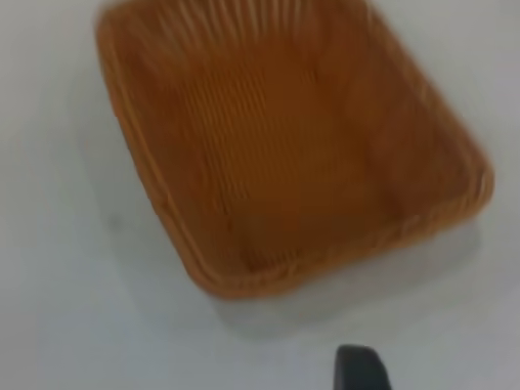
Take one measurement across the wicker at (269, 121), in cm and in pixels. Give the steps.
Real size: about 20.3 cm
Opposite edges: (138, 171), (415, 66)
Size in the image = sqrt((415 - 138)^2 + (171 - 66)^2) = 296 px
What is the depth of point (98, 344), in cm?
46.0
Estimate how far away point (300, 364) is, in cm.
43.0
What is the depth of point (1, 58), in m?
0.614
